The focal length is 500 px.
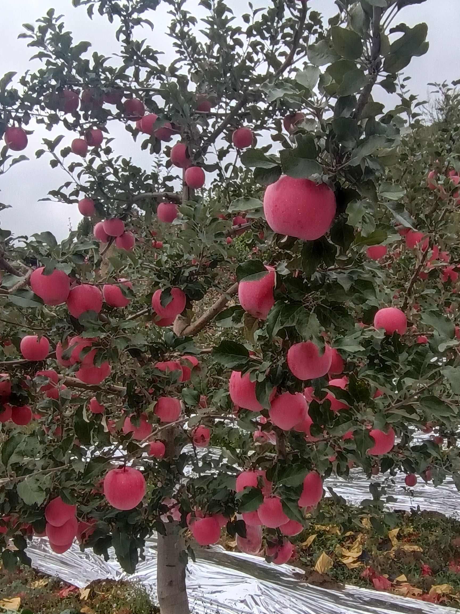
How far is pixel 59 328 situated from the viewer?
147cm

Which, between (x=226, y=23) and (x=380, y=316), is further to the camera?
(x=226, y=23)

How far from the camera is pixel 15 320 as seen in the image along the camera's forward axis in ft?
5.26

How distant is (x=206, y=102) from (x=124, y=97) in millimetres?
484

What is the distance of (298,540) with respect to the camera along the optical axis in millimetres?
2851

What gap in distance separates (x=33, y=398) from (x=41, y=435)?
19 centimetres

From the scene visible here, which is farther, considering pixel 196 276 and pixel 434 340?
pixel 196 276

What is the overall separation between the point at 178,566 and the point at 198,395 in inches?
36.5

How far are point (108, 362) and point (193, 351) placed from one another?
0.25 m

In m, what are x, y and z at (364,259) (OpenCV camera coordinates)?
(0.25, -0.09, 0.95)

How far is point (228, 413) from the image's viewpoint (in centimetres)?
157

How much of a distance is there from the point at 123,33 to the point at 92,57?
24cm

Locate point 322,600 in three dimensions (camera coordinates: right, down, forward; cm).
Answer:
(50, 157, 263)

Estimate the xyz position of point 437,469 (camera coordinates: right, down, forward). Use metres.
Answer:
(0.79, 0.62, 1.90)

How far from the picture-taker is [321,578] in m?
2.82

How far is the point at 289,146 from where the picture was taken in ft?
2.84

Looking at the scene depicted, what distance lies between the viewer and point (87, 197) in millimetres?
2490

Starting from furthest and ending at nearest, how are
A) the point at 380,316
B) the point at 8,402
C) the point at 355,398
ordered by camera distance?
1. the point at 8,402
2. the point at 380,316
3. the point at 355,398

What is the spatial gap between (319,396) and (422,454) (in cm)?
61

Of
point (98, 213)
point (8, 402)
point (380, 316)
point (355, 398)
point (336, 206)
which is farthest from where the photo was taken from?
point (98, 213)

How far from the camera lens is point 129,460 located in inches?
59.3

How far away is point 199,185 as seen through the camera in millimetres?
2434

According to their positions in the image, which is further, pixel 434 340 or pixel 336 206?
pixel 434 340
